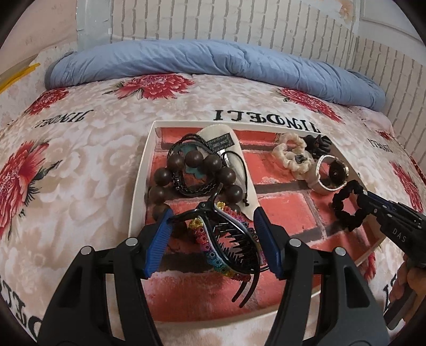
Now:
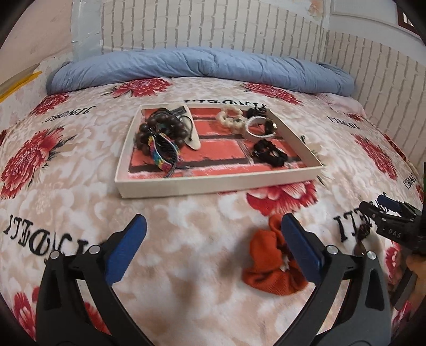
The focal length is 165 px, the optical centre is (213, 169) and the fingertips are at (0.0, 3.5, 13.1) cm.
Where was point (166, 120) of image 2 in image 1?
[202, 162]
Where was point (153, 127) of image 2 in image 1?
[179, 175]
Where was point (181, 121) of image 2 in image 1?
[228, 164]
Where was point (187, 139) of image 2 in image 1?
[241, 201]
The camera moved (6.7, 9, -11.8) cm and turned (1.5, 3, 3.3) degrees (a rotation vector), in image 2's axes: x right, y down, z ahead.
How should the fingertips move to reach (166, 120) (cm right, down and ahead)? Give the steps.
Same point in image 1: (202, 162)
Lens distortion: too large to triangulate
Depth ≈ 28.7 cm
Right of the camera ≈ -8.6 cm
Down from the camera ≈ -9.1 cm
Offset = (right, down, depth) - fingertips = (-8.6, -9.1, 28.7) - (0.0, 3.5, 13.1) = (-8.6, -12.6, 15.6) cm
Between the fingers? no
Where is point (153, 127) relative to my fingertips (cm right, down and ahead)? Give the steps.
Same point in image 1: (179, 175)
Lens distortion: small
Corrected for the turn = (179, 175) rotated by (-1.5, -3, -3.3) degrees = (170, 182)
Disparity in y = 182 - 127 = 55 px
Pixels from centre = 182 - 169 = 13 px
Depth = (focal length * move down - pixels from centre * move ahead) / disparity = (165 * 9 - 13 * (-11.8)) / 55 = (1485 - (-153.4)) / 55 = 1638.4 / 55 = 29.8 cm
Right of the camera ≈ -11.6 cm
Down from the camera ≈ -8.2 cm
Offset = (right, down, depth) - fingertips = (-11.6, -8.2, 29.8) - (0.0, 3.5, 13.1) = (-11.6, -11.7, 16.7) cm
Between the fingers? no
